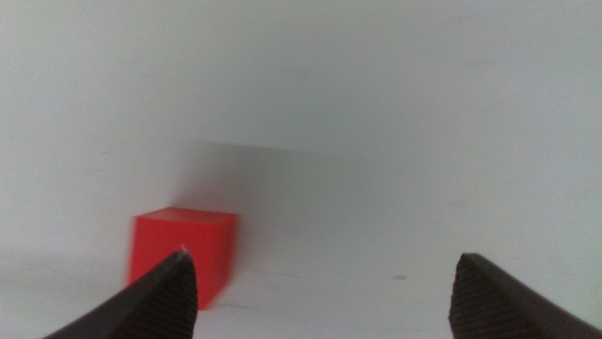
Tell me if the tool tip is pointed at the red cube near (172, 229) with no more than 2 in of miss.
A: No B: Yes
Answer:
A
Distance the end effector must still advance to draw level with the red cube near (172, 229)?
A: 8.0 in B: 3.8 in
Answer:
B
